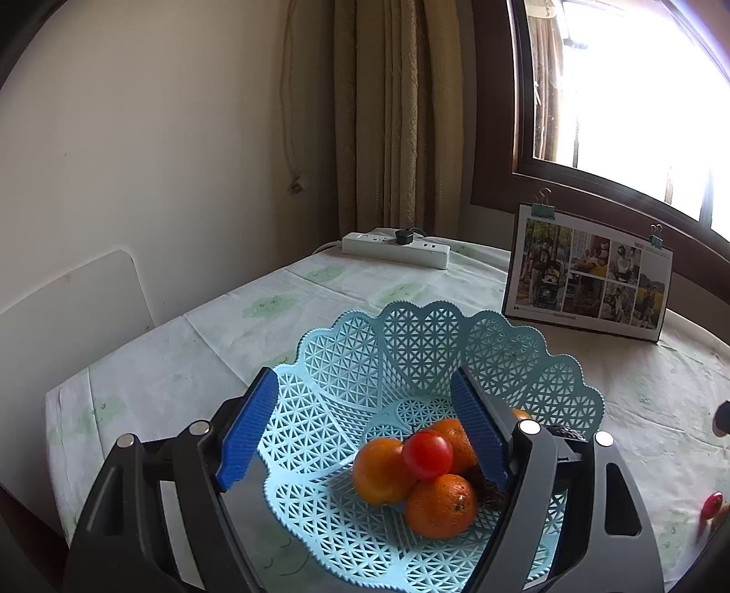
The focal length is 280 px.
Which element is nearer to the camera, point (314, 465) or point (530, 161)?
point (314, 465)

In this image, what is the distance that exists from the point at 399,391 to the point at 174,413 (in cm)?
19.1

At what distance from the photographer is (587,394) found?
5.33 inches

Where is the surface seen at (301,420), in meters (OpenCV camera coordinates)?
(-0.038, 0.077, 0.163)

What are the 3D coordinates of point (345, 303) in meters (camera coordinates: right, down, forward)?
(-0.021, 0.005, 0.341)

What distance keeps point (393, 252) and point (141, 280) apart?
0.529m

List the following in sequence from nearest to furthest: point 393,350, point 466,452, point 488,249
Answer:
point 466,452 < point 393,350 < point 488,249

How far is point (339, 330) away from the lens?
0.209 metres

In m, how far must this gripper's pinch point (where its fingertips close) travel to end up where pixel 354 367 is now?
0.082

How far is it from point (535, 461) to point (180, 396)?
25.4 centimetres

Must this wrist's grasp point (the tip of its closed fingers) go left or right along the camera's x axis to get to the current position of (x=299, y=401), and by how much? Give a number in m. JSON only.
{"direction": "left", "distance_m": 0.040}

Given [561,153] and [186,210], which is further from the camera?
[561,153]

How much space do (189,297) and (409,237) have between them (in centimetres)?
51.7

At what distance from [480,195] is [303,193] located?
1.683ft

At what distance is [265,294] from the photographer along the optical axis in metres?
0.362

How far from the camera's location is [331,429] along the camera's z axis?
0.565 ft

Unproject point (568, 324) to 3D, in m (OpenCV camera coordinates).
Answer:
(0.266, 0.033, 0.290)

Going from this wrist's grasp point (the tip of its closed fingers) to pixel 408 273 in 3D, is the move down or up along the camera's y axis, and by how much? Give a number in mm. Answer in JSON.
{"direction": "up", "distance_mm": 73}

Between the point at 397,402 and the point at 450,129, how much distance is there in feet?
2.216

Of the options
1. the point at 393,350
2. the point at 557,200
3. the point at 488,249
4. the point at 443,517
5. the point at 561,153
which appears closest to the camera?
the point at 443,517

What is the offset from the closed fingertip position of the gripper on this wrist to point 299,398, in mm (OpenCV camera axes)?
(-40, 29, 39)

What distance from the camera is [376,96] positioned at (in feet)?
2.014

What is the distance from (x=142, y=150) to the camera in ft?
1.231

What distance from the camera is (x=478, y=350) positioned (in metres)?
0.219

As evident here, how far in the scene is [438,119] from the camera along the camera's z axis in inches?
23.26

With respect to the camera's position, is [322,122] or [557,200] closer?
[557,200]

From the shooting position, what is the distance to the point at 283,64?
52.6 centimetres
